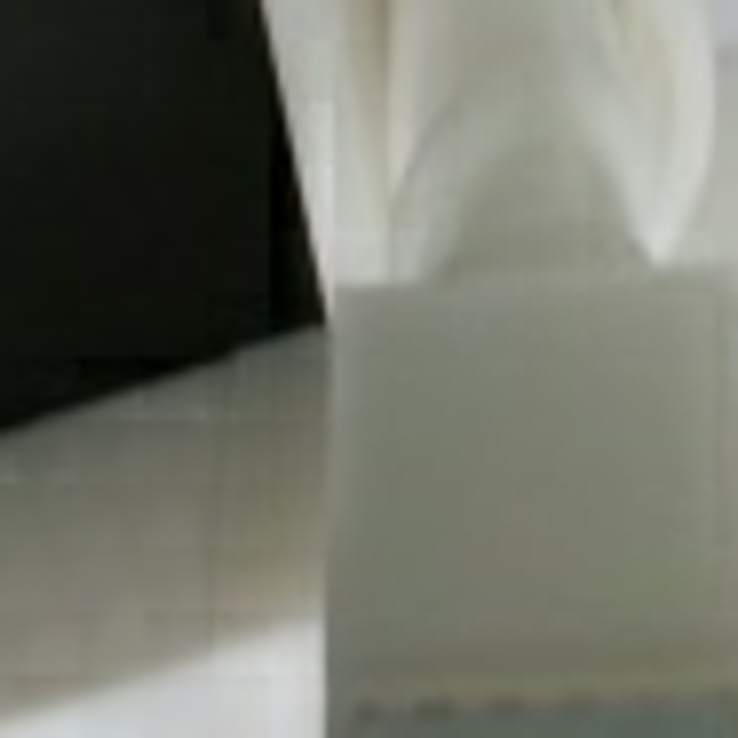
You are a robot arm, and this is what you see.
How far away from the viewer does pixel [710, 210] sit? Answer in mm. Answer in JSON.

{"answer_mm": 143}

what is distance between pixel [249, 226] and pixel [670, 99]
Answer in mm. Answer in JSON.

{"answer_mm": 75}

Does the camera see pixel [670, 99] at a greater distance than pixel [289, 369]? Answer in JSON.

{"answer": false}

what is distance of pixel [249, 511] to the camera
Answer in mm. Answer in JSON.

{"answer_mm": 168}

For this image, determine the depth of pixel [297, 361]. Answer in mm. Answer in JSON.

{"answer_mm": 177}

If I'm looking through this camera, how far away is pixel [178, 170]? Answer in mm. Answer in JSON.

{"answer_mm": 168}

